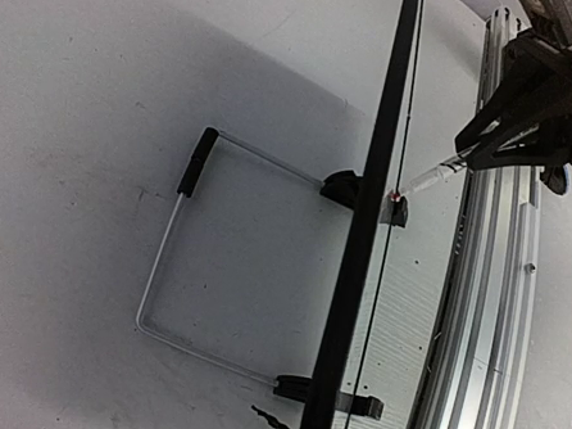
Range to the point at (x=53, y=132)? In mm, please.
about 271 millimeters

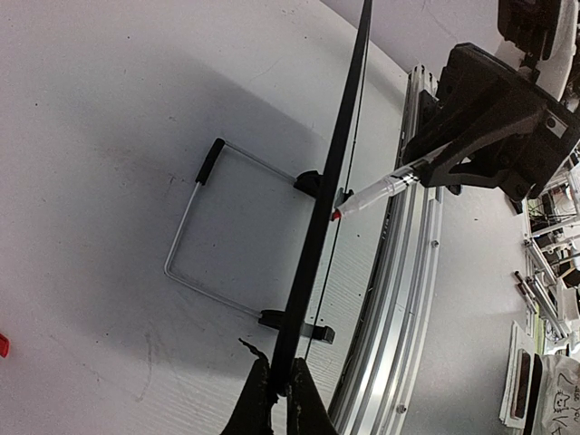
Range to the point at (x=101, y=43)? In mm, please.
about 291 millimeters

